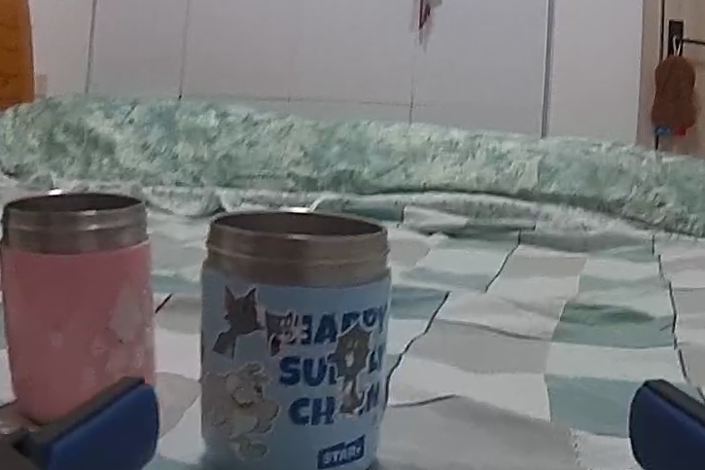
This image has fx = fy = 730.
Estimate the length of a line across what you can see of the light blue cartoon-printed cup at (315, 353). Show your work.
Real size ≈ 7.9 cm
Edges: (201, 352), (386, 354)
Apparent size = √((386 − 201)² + (354 − 352)²) = 185 px
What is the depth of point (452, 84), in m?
2.382
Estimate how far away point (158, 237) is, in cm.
91.0
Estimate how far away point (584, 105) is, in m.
2.301
